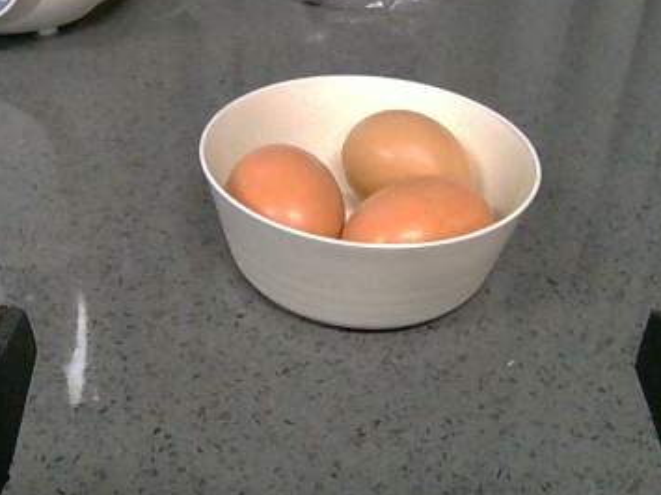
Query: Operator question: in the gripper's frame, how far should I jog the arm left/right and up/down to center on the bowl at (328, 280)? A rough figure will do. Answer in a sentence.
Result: The gripper should go 1 cm to the right and 8 cm down.
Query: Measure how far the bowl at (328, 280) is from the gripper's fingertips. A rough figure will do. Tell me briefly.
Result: 13 cm away.
